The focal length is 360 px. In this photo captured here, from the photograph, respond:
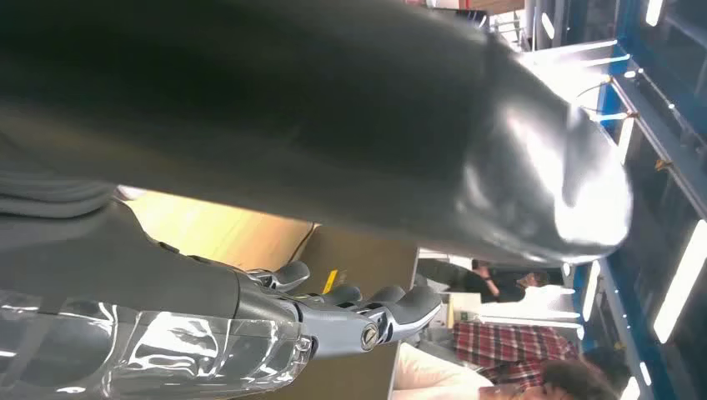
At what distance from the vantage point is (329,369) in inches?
15.55

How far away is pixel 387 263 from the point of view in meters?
0.478

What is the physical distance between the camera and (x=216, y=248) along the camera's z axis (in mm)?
475

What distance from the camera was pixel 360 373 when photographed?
36.6 cm

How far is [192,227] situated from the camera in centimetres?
43.7

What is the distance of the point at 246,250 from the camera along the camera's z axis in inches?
20.97
